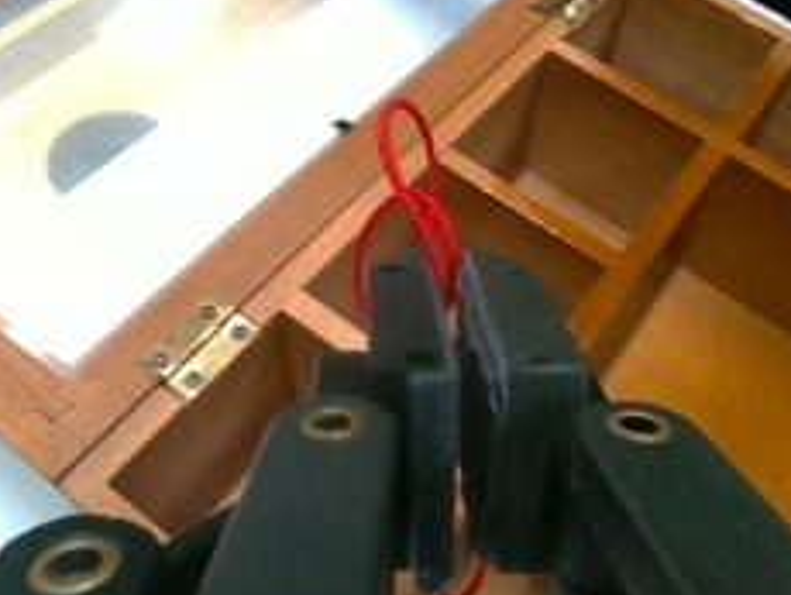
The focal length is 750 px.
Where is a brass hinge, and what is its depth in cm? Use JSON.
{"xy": [208, 342], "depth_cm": 17.2}
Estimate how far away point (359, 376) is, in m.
0.098
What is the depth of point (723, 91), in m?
0.276
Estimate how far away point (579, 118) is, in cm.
24.4
